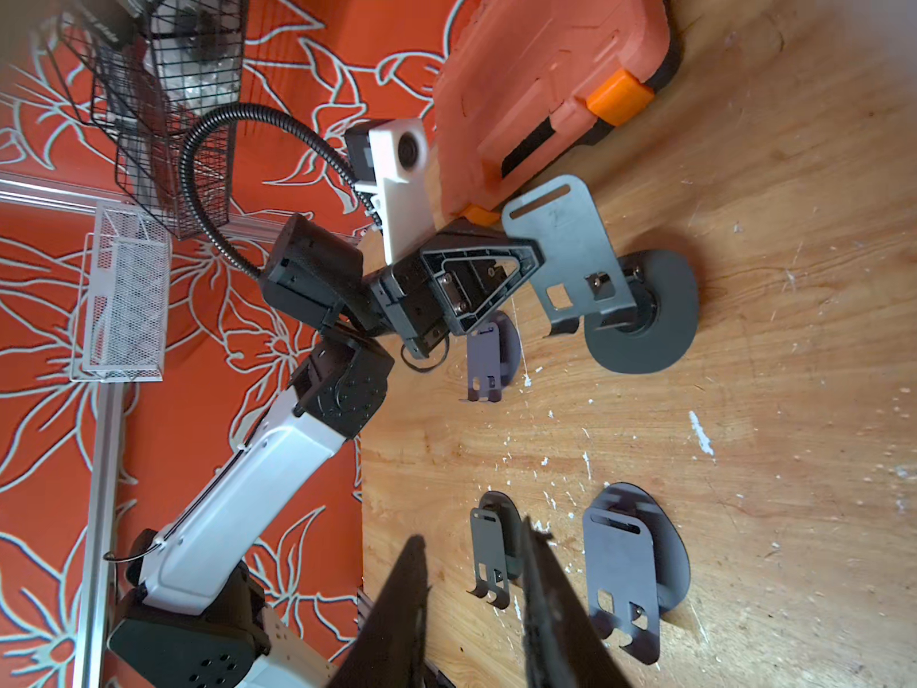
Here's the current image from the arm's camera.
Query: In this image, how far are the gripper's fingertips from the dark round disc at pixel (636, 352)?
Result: 0.222 m
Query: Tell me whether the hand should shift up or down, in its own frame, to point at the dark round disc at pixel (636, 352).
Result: down
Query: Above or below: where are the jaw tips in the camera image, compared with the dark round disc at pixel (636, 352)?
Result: below
